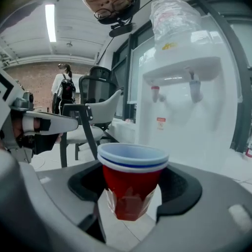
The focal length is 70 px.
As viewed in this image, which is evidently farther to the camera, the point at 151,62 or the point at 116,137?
the point at 116,137

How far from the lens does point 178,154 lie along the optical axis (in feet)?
0.601

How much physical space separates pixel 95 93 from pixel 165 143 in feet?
3.093

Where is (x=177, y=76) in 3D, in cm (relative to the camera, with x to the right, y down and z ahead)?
(14.6, -14.3, 15.9)

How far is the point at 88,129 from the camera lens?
1.269 feet

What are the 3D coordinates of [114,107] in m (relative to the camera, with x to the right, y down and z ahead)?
(-0.084, -0.141, 0.544)

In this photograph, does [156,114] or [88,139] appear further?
[88,139]

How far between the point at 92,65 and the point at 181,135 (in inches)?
147.08

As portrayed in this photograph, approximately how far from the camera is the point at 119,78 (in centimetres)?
181.0

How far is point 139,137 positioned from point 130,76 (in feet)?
4.826

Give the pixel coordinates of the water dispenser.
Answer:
(191, 118)

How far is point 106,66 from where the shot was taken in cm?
186.3

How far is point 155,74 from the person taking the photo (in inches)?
8.19

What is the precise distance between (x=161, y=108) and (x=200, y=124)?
128 millimetres

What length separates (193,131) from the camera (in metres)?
0.149

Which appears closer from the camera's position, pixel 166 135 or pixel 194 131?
pixel 194 131

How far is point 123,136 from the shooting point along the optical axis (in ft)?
3.499

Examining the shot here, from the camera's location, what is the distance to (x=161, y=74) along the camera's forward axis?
193mm
